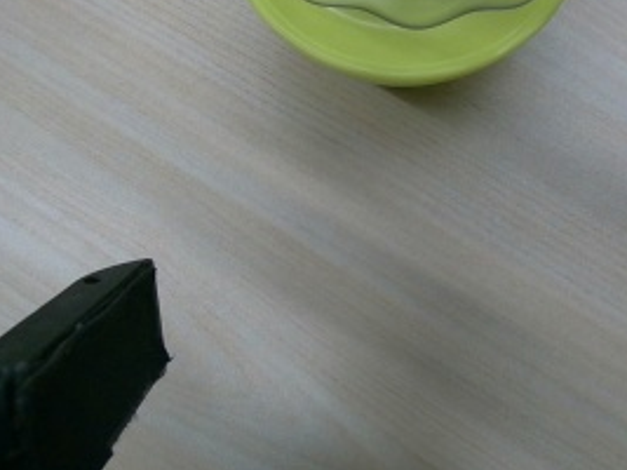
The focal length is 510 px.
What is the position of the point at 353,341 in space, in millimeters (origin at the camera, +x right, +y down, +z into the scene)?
(12, 32, 153)

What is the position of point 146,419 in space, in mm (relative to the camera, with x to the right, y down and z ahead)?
(-52, 58, 162)

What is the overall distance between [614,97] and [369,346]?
0.340 ft

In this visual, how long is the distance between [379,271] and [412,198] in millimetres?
24

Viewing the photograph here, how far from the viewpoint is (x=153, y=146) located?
0.546 feet

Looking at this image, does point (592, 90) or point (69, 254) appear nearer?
point (592, 90)

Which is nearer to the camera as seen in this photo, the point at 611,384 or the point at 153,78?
the point at 611,384

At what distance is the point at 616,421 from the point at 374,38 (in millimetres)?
126

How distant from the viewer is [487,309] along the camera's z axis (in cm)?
14.7

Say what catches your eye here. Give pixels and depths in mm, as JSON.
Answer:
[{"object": "toy", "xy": [405, 24], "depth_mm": 102}]

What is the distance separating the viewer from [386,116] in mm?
155

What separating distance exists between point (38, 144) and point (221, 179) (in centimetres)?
6.2

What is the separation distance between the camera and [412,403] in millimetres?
149

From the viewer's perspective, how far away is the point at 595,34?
146 mm

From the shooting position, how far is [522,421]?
0.14 m

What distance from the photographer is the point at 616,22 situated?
0.14 meters

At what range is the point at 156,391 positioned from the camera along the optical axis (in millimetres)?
162
